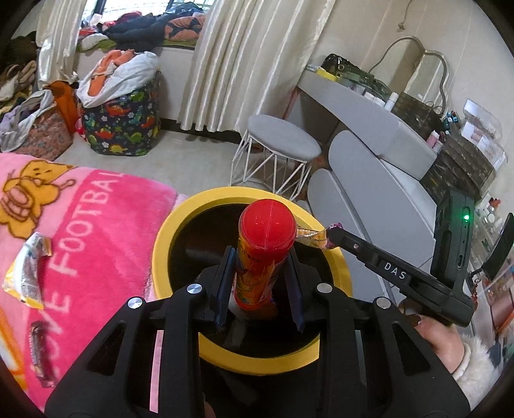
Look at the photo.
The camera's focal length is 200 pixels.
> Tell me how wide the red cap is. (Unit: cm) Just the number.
2.7
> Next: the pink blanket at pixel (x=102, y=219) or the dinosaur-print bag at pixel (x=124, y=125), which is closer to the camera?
pink blanket
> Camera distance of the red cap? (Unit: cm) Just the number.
9.3
